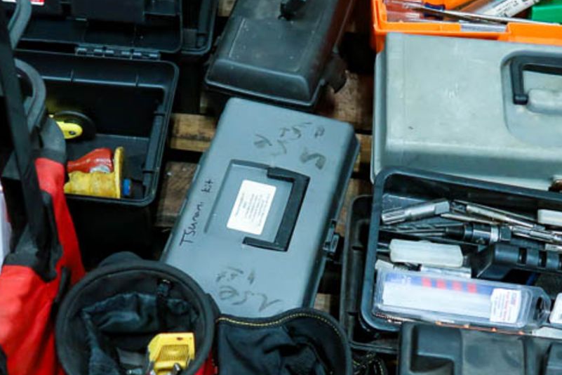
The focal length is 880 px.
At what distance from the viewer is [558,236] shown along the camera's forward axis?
1.33 metres

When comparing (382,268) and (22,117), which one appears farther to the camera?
(382,268)

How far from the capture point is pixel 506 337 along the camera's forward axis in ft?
3.58

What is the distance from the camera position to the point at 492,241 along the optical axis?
1.33m

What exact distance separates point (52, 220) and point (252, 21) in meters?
0.61

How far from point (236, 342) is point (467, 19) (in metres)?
0.85

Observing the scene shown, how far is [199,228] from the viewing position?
1.31 meters

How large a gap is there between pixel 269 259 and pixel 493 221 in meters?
0.36

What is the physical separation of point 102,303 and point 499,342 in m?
0.52

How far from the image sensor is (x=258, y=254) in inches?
50.5

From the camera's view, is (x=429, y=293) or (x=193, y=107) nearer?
(x=429, y=293)

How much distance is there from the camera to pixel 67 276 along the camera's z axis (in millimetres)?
1189

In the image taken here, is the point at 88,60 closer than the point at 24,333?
No

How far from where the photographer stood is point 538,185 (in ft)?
4.48

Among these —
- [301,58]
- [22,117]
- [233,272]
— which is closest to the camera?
[22,117]

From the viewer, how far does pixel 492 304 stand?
51.4 inches

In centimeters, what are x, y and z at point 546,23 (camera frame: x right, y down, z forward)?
(48, -29, 162)

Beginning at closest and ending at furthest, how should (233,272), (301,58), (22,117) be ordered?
(22,117) → (233,272) → (301,58)

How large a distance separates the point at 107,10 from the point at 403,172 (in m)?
0.59

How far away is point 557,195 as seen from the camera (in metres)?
1.33

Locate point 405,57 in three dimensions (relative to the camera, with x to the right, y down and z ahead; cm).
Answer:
(20, -20, 144)

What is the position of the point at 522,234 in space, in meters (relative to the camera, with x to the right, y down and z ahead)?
(0.37, 0.07, 1.35)

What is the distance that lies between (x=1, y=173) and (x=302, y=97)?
0.62 m
